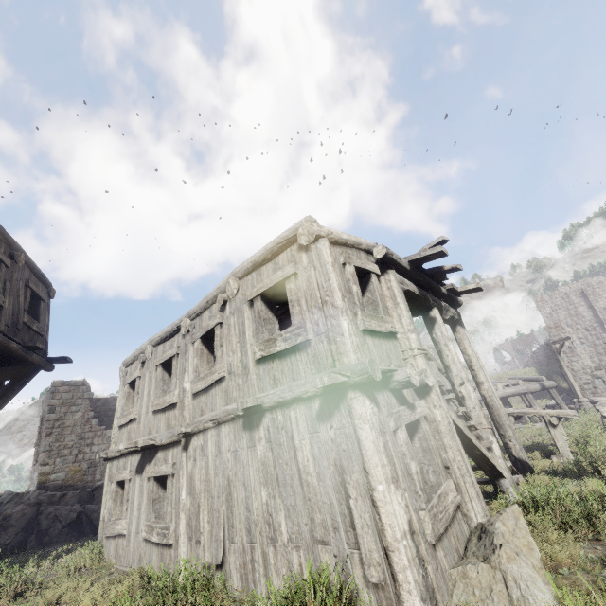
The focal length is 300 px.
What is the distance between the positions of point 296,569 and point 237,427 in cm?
224

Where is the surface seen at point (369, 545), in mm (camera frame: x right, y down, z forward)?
(765, 2784, 3473)

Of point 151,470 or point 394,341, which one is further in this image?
point 151,470

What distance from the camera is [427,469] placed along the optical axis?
481 cm

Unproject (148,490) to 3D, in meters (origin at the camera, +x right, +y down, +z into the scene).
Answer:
(-3.73, 4.53, 7.31)

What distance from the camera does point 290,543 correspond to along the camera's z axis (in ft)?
13.9

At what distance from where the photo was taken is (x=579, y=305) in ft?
123

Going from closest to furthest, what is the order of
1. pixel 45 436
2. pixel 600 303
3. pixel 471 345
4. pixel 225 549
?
pixel 225 549 < pixel 471 345 < pixel 45 436 < pixel 600 303

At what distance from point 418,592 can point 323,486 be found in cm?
143

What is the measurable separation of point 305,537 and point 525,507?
4.14m

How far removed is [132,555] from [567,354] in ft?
107

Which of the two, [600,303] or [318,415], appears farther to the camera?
[600,303]

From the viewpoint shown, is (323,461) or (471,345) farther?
(471,345)

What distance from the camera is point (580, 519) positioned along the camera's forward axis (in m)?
4.50

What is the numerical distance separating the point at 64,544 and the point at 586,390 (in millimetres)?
30423

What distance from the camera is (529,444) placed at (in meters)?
13.1

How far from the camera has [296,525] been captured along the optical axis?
4.21 m

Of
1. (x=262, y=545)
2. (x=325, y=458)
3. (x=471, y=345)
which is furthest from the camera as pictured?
(x=471, y=345)

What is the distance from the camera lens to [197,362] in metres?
7.01

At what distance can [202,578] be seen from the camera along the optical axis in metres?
4.52

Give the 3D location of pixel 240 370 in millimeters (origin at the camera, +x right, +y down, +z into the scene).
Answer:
(-1199, 1308, 5855)

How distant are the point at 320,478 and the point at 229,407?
2277 millimetres

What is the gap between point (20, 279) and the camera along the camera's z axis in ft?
30.1
